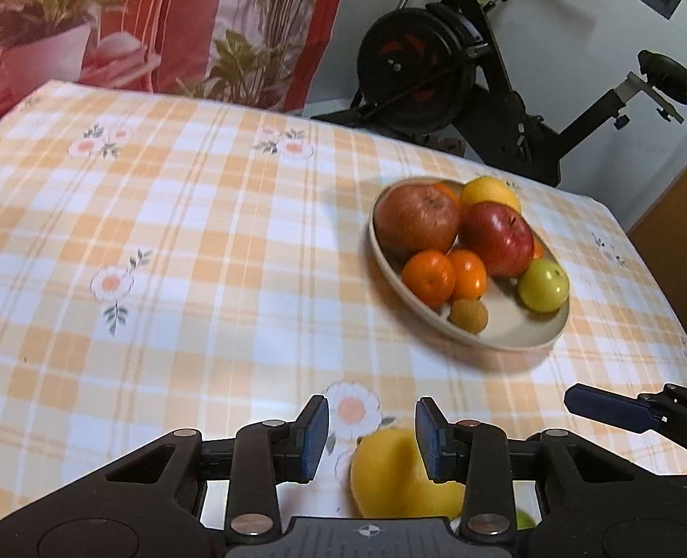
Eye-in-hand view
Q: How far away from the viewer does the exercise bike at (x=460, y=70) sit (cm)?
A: 113.3 cm
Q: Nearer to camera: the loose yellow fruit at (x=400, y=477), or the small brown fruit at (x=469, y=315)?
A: the loose yellow fruit
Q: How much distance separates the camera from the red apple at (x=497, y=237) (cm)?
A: 29.9 cm
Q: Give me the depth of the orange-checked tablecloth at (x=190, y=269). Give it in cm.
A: 26.5 cm
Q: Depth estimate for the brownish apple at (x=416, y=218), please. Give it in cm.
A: 28.5 cm
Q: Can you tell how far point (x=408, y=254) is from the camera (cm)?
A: 29.8 cm
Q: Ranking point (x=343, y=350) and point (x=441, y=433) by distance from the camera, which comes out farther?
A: point (x=343, y=350)
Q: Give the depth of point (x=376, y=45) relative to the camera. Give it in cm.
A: 129.2 cm
